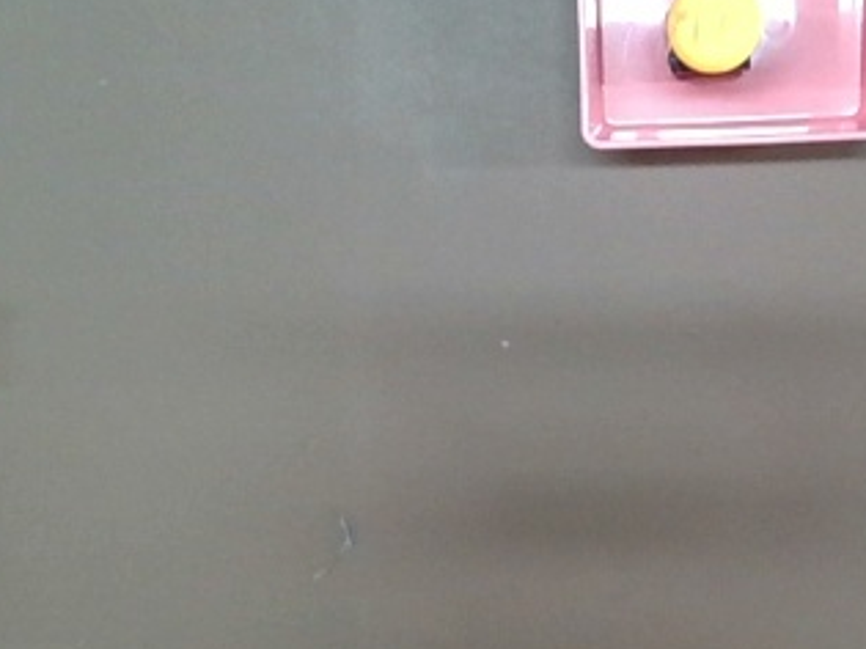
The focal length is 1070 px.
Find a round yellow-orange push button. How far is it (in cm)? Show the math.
Pixel: (716, 23)
Opposite edges: (666, 26), (762, 26)
Size in the image = 762 - 666 = 96 px
Real size: about 3.9 cm
Distance = focal length * real size / size in the image = 1070 * 3.9 / 96 = 43.5 cm
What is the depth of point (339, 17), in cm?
51.4
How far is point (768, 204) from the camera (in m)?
0.533
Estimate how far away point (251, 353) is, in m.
0.559
